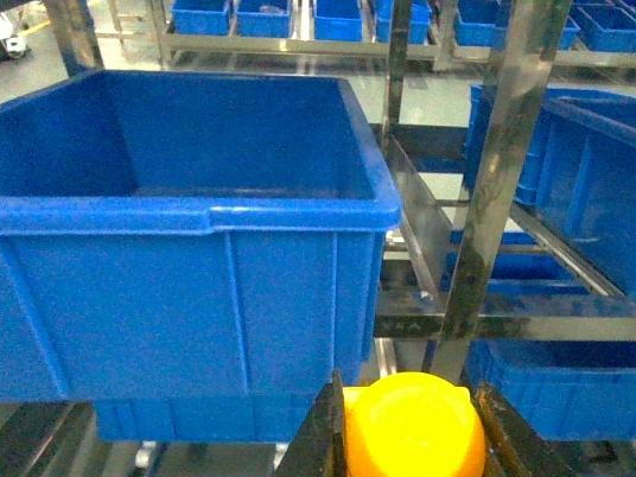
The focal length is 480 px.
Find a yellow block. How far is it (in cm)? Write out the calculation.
Pixel: (413, 444)
Opposite edges: (347, 470), (483, 470)
Size in the image = 483 - 347 = 136 px
Real size ≈ 2.5 cm
Distance = focal length * real size / size in the image = 480 * 2.5 / 136 = 8.8 cm
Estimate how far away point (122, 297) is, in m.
0.312
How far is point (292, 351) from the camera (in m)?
0.357
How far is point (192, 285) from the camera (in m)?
0.311
